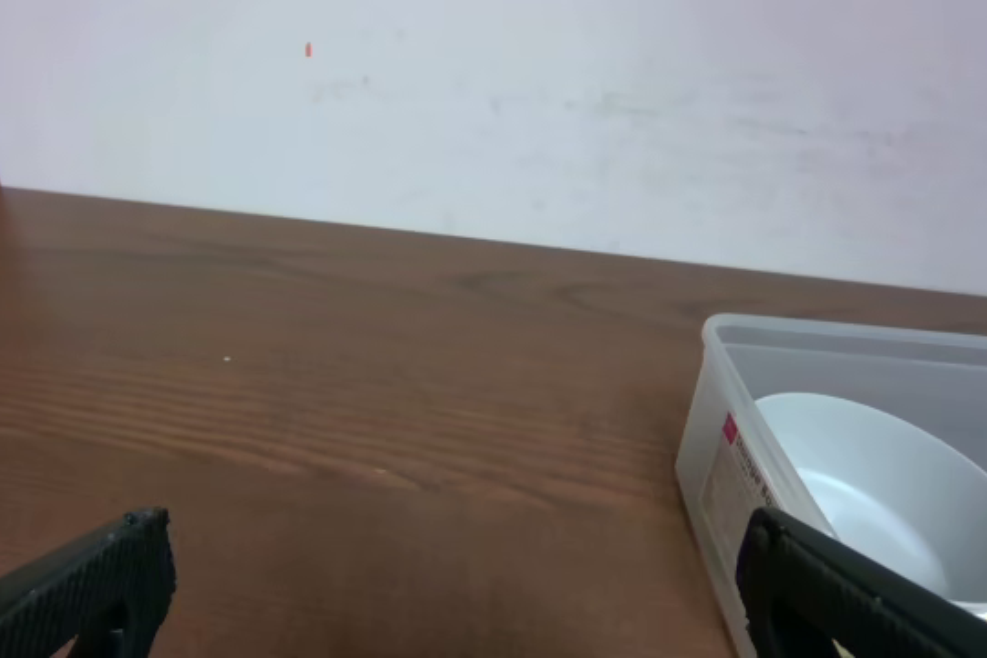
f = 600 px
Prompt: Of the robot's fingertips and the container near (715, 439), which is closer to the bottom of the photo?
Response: the robot's fingertips

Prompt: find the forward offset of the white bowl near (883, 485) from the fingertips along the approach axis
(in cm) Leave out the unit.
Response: 15.9

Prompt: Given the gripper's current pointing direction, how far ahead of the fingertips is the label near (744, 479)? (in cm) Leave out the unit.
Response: 12.1

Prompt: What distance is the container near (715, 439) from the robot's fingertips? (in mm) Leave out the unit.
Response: 225

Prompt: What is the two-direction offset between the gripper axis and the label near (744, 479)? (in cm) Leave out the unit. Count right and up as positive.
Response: +12.2, -9.0

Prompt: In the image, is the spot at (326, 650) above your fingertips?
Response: no

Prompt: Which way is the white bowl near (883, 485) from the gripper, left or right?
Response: right

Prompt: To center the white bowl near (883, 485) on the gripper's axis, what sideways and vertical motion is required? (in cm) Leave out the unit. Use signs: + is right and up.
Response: +21.7, -12.7

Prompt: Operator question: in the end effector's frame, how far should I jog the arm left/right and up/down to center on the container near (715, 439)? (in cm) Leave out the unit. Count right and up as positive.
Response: +12.6, -9.8

